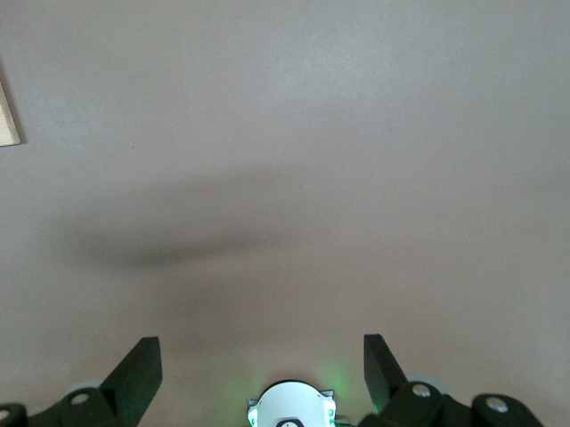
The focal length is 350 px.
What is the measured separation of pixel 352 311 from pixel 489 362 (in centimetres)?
32.1

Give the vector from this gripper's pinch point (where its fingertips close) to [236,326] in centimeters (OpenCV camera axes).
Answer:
(-9.1, 16.2, 52.3)

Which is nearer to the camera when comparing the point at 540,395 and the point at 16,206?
the point at 16,206

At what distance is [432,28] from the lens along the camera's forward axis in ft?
1.782

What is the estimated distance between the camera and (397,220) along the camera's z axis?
2.067 ft

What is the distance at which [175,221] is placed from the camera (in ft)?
2.056

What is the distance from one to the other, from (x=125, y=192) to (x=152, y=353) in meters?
0.526

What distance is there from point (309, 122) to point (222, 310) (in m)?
0.395

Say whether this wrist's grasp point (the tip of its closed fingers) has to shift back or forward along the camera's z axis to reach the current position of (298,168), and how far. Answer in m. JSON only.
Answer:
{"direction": "forward", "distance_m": 0.439}

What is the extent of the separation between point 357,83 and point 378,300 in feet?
1.326

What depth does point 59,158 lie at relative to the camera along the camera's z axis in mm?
593

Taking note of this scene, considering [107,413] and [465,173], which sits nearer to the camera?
[107,413]

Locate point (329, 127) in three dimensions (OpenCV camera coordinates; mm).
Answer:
(72, -148, 584)

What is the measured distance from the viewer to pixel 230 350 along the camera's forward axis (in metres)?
0.703

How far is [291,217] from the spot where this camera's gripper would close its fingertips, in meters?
0.467

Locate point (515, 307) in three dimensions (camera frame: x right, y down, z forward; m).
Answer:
(0.455, 0.185, 0.681)

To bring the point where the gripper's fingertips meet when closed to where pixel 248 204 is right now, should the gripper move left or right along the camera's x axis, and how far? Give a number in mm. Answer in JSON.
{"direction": "left", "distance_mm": 59}

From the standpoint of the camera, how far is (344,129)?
1.921 ft

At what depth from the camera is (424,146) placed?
1.949 feet

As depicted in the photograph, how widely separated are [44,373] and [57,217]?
1.148 feet

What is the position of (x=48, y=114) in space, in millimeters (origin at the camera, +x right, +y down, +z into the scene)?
(-400, -169, 573)

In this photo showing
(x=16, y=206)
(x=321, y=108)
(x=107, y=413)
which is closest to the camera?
(x=107, y=413)

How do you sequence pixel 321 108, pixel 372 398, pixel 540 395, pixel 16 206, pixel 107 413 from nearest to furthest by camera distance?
pixel 107 413, pixel 372 398, pixel 321 108, pixel 16 206, pixel 540 395

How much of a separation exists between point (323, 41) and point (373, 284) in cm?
44.1

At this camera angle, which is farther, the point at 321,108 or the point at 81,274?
the point at 81,274

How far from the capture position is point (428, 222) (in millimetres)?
632

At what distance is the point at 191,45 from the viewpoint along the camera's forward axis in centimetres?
54.8
